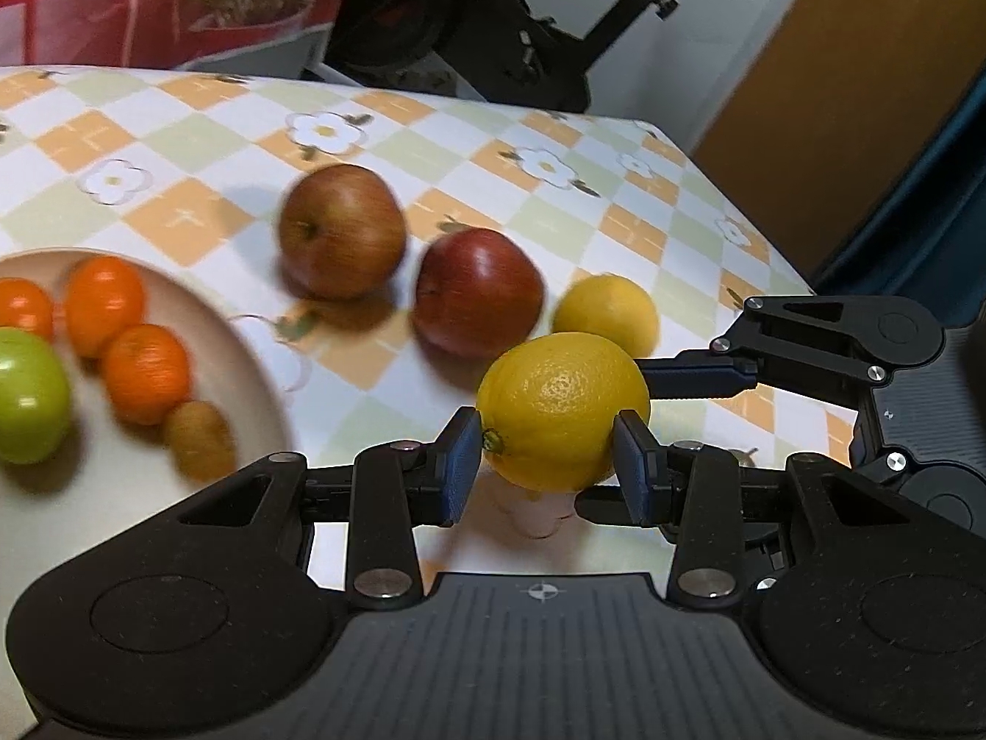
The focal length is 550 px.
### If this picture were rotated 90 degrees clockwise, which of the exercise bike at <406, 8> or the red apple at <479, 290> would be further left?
the red apple

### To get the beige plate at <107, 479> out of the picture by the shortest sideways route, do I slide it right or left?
left

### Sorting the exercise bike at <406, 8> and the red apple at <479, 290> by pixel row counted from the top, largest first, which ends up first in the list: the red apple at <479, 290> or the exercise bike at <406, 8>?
the red apple

